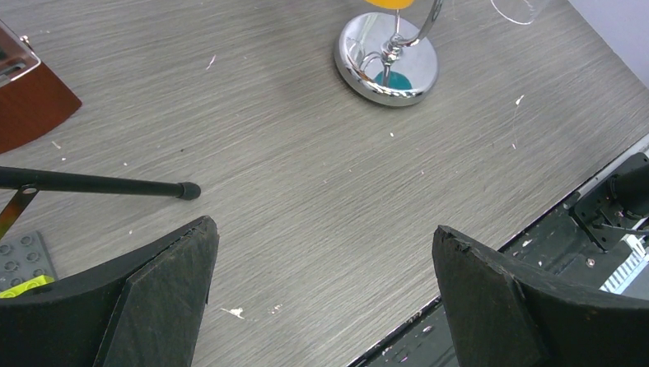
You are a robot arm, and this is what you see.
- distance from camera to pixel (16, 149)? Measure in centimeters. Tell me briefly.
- The camera is separated from pixel (16, 149) by 35.1 cm.
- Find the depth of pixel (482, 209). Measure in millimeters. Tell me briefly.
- Pixel (482, 209) has a depth from the camera of 444 mm.
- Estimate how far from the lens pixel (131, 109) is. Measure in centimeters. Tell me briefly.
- From where the picture was taken, pixel (131, 109) is about 39.2 cm away.
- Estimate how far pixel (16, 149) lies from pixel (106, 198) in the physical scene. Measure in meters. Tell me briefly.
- The direct distance between pixel (106, 198) and pixel (16, 149) works out to 0.099 m.
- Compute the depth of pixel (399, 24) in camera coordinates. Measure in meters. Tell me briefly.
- Pixel (399, 24) is at a depth of 0.497 m.
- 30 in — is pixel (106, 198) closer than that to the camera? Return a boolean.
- true
